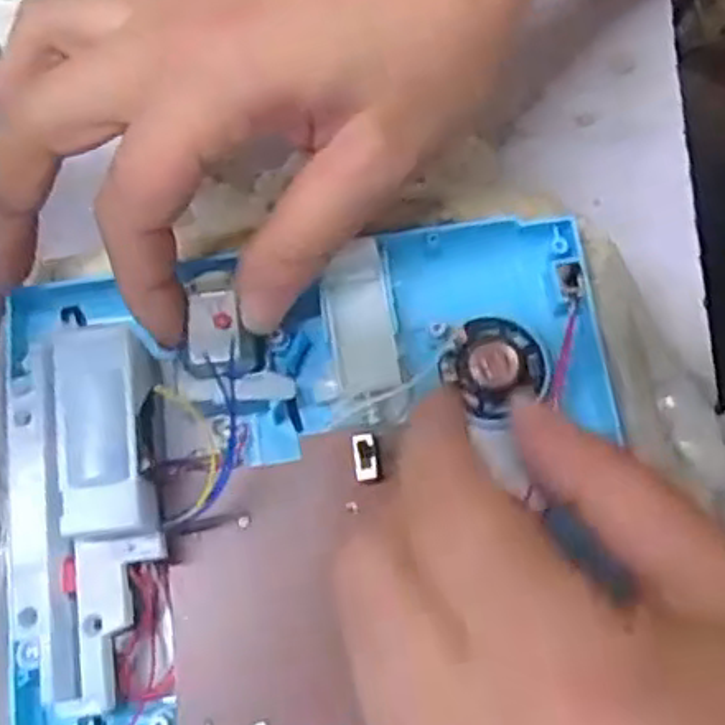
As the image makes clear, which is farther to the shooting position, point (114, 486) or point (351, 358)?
point (351, 358)

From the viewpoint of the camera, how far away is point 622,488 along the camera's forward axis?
0.201 metres

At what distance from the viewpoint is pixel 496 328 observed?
0.268 m

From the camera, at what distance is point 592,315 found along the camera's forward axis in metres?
0.265

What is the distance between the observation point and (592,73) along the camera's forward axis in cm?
32.8

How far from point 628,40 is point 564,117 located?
38 mm

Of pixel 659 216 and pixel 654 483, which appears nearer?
pixel 654 483

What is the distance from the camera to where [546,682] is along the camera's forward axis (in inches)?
6.31

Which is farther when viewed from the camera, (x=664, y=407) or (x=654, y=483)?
(x=664, y=407)

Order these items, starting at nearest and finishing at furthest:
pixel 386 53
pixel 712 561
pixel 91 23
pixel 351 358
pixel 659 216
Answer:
pixel 712 561, pixel 386 53, pixel 91 23, pixel 351 358, pixel 659 216

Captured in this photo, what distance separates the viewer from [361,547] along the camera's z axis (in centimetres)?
20.0

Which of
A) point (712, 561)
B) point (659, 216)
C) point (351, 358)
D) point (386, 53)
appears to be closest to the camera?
point (712, 561)

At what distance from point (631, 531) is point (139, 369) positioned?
0.400 feet

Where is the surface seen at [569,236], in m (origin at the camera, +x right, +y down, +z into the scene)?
(0.057, -0.035, 0.268)

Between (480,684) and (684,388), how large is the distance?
13.3 centimetres

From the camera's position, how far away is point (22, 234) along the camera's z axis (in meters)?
0.246

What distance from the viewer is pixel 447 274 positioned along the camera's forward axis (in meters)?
0.272

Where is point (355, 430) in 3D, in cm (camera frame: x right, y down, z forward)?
(-0.2, 1.8, 25.8)

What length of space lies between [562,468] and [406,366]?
2.65 inches

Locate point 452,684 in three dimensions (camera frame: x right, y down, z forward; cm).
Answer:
(1.5, 5.5, 16.8)

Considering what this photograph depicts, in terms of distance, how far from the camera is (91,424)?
0.755 ft

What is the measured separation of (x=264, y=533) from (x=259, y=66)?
4.75 inches

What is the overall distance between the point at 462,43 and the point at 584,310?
8.4cm
